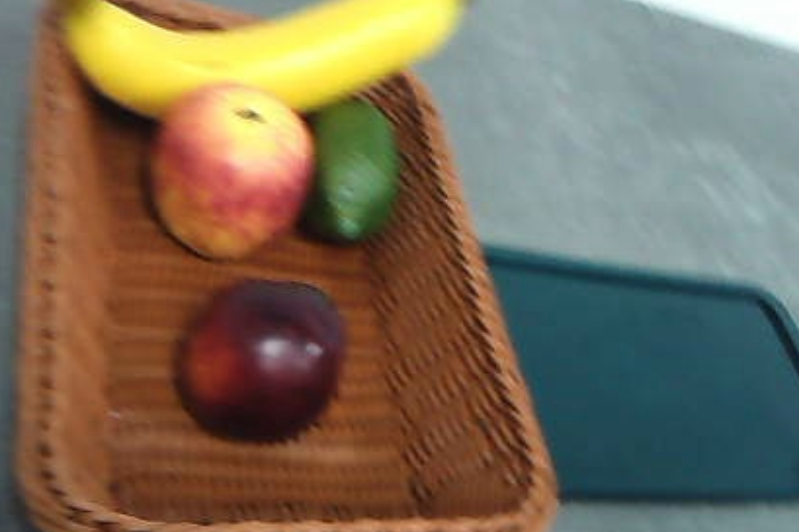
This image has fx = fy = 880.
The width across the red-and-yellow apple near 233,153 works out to 2.6 in.
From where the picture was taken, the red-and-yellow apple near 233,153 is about 14.4 in away.
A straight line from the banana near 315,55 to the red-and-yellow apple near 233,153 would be 3.2 in long.
